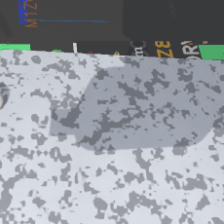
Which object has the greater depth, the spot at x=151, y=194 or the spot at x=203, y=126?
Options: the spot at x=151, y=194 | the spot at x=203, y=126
the spot at x=203, y=126
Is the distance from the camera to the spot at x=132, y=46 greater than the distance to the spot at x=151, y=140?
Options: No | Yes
Yes
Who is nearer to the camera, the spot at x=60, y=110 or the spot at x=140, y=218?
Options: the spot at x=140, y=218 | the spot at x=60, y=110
the spot at x=140, y=218
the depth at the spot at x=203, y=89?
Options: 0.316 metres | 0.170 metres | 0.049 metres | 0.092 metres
0.316 metres
